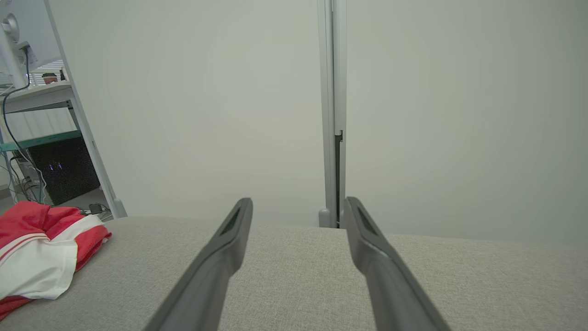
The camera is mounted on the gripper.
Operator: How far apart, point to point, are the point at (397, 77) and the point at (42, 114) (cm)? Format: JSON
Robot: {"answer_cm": 304.5}
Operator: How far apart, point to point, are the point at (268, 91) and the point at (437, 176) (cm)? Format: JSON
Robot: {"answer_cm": 52.8}
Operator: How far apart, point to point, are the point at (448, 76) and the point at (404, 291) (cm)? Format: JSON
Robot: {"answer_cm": 63.8}
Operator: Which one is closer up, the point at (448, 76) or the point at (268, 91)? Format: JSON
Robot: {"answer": "point at (448, 76)"}
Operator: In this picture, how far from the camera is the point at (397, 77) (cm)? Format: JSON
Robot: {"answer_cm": 55.4}
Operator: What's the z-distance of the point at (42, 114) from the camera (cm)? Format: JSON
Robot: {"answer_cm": 202.7}
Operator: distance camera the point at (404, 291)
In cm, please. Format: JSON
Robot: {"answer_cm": 6.1}
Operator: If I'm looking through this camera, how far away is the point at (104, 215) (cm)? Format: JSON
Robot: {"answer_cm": 134.1}
